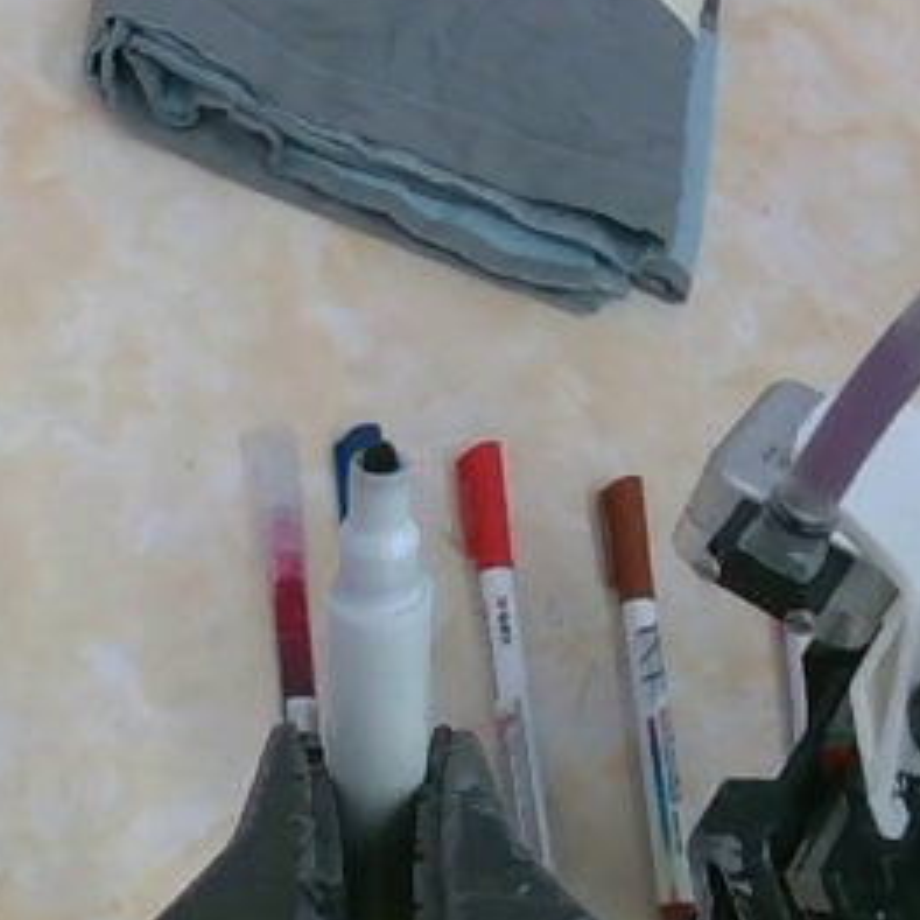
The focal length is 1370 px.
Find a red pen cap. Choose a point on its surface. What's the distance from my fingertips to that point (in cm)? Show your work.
Where the fingertips would meet: pixel (394, 766), depth ≈ 14.9 cm
Red pen cap: pixel (480, 466), depth ≈ 41.8 cm
Ahead = object depth - fingertip depth = 41.8 - 14.9 = 26.9 cm
Right of the fingertips ≈ 2.8 cm
Down from the fingertips ≈ -5.7 cm
Straight-line distance = sqrt(ahead^2 + right^2 + down^2) = sqrt(26.9^2 + 2.8^2 + (-5.7)^2) = 27.6 cm
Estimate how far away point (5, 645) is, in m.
0.364
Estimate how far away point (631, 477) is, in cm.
43.3
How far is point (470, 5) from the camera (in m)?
0.452
